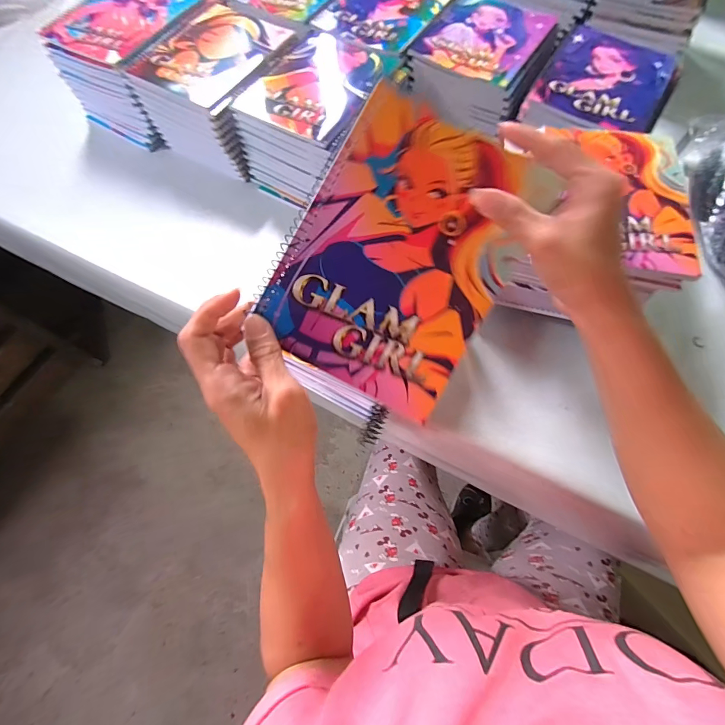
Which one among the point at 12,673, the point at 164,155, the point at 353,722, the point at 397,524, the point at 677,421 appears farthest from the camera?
the point at 12,673

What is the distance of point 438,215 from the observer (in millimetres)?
264

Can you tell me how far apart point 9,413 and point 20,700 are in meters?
0.763

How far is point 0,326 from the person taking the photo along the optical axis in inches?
42.61

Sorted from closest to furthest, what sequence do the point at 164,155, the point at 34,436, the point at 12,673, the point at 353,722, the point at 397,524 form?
1. the point at 353,722
2. the point at 397,524
3. the point at 164,155
4. the point at 12,673
5. the point at 34,436

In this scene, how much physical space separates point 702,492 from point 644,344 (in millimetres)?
104

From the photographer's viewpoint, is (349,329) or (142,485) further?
(142,485)

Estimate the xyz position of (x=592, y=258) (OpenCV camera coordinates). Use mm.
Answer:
(144, -65, 232)

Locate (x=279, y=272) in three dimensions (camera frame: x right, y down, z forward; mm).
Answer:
(-56, -60, 248)

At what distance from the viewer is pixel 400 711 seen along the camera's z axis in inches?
8.08

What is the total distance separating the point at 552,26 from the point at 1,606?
1798mm

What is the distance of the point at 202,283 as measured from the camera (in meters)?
0.495

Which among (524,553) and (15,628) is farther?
(15,628)

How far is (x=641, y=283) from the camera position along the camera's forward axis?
0.375 metres

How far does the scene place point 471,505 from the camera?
0.931 m

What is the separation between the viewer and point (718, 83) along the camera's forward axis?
640mm

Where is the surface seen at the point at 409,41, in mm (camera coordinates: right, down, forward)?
(66, -453, 520)

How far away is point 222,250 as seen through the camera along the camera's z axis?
1.708 ft

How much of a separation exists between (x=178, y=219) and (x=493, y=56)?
0.502 m

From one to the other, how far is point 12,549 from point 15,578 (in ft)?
0.304

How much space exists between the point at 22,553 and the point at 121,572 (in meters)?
0.291

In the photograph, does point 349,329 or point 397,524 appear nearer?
point 349,329

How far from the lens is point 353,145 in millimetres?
248
